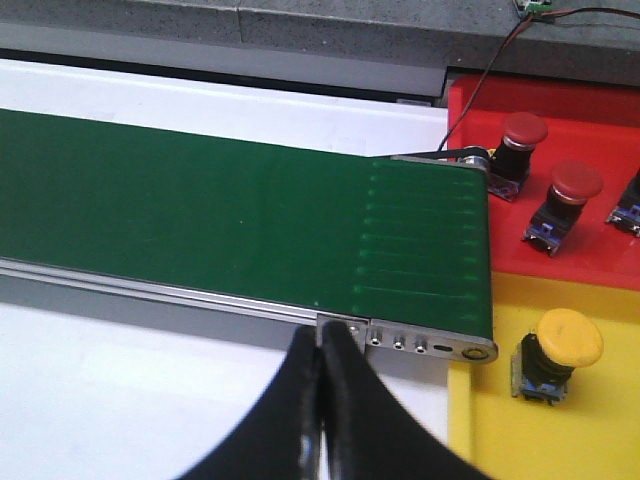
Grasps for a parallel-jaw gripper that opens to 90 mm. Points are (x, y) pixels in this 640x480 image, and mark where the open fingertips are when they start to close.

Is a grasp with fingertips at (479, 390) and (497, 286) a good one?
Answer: No

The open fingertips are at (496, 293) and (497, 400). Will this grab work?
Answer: No

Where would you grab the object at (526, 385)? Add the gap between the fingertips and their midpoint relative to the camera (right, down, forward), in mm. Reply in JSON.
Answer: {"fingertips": [[512, 326], [597, 390]], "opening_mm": 60, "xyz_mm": [151, 82, 318]}

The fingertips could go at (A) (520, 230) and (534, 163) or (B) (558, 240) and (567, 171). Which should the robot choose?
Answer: B

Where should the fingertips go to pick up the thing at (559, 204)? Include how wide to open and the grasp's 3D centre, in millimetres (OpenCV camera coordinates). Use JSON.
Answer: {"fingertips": [[526, 188], [599, 220]], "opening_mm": 59, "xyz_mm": [196, -20, 397]}

